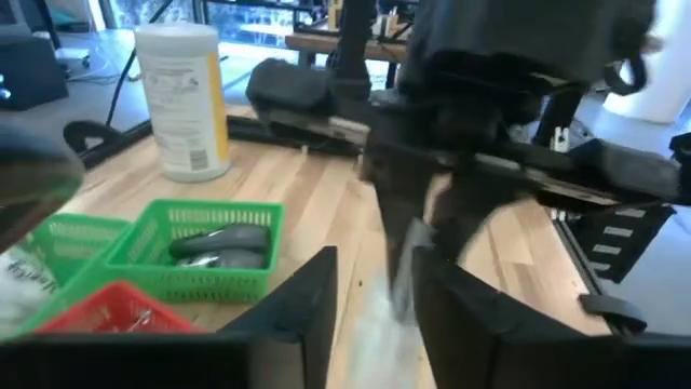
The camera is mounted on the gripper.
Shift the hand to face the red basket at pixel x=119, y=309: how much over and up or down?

left: 206 millimetres; down: 136 millimetres

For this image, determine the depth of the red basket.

about 296 millimetres

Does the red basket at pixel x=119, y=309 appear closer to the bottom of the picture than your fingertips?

yes

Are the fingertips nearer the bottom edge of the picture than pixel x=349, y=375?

no

